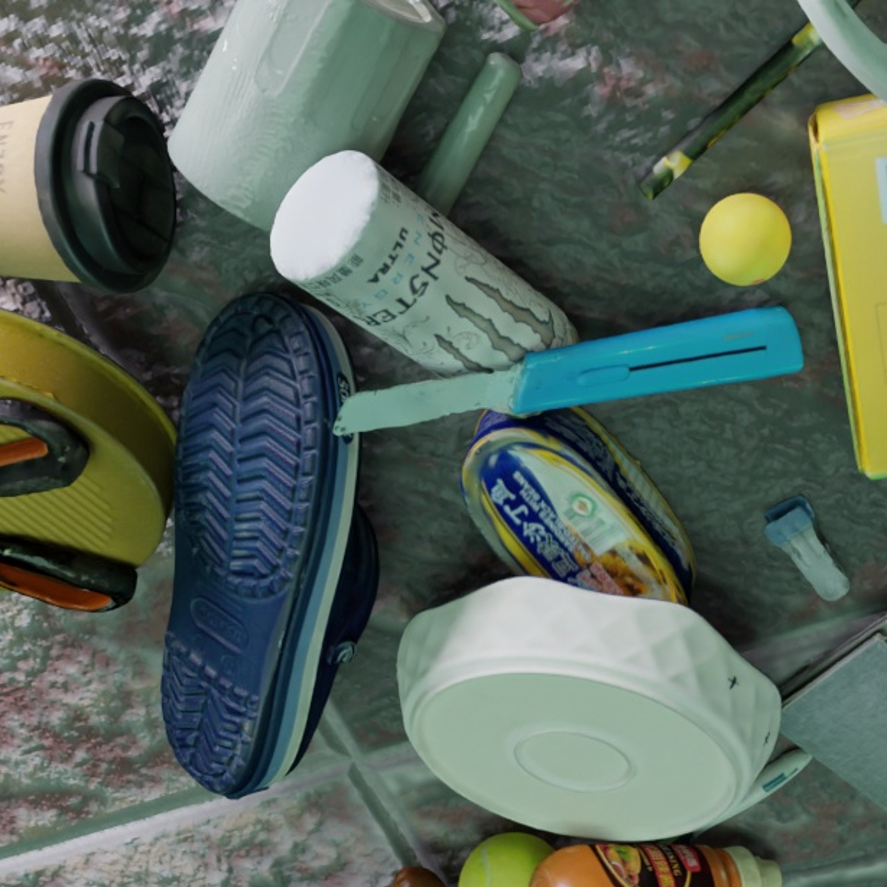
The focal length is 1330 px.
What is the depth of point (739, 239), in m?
0.568
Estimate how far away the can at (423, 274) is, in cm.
57.3
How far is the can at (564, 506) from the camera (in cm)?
66.5
